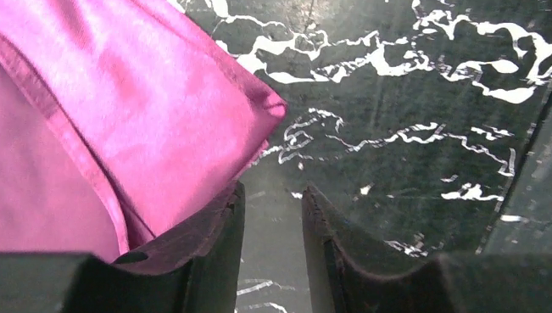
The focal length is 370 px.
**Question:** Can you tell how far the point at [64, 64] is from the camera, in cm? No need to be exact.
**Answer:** Around 15 cm.

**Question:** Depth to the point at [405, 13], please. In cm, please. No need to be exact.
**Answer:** Around 17 cm.

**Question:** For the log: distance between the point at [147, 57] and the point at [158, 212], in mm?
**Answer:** Around 78 mm.

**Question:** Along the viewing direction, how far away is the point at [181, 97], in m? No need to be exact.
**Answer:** Around 0.16 m.

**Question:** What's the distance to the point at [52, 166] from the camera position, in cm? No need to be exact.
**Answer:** Around 17 cm.

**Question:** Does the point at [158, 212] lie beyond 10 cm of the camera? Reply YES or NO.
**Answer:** YES.

